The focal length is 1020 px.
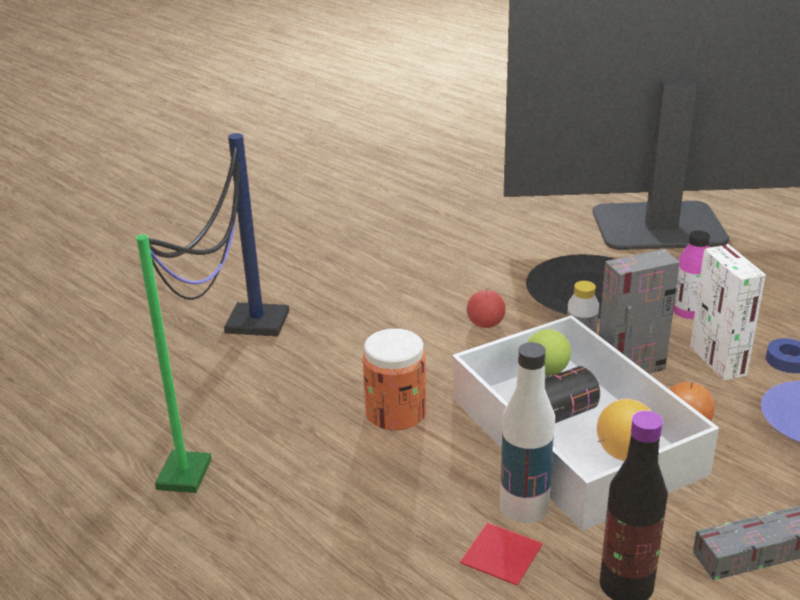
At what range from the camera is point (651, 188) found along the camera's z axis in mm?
1797

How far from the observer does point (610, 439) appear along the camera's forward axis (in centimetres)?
127.6

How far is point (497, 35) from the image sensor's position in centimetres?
288.1

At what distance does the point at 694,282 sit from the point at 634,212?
0.359 metres

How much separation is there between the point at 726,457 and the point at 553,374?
0.804 ft

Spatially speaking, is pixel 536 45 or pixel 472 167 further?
pixel 472 167

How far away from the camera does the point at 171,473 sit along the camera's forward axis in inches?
50.92

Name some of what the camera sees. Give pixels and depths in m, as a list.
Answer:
- box (640,307): 1.404 m
- bottle (527,441): 1.157 m

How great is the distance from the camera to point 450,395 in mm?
1443

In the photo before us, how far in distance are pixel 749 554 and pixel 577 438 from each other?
285 millimetres

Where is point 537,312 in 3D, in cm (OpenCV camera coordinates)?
(21.9, 2.0, 162.5)

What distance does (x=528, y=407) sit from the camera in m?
1.145

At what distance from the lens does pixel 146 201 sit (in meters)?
2.013

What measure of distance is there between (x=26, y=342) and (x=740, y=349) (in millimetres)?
1074

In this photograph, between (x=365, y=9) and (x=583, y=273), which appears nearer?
(x=583, y=273)

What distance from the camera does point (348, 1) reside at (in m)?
3.227

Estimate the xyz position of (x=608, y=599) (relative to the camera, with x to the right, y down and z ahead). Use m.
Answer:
(0.229, 0.329, 1.118)

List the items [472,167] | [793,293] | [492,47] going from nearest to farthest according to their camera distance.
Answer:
[793,293]
[472,167]
[492,47]
